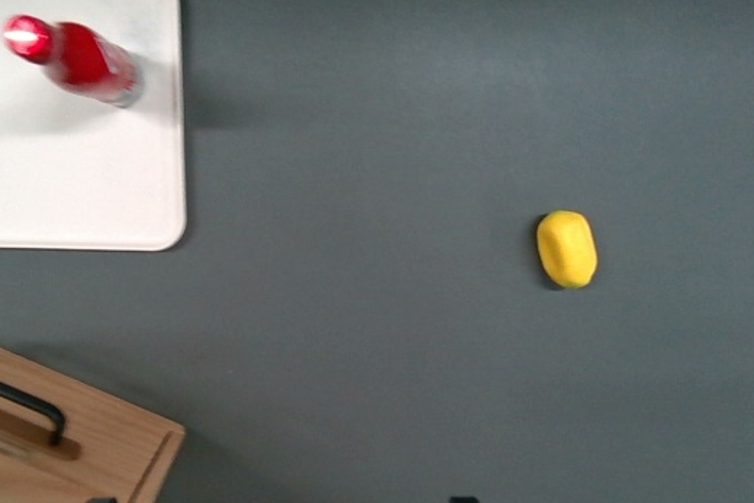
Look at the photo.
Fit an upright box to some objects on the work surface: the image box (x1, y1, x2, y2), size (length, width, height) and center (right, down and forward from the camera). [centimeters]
- yellow block: [536, 210, 597, 288]; [7.6, 4.4, 4.7]; [19.0, -0.3, 60.0] cm

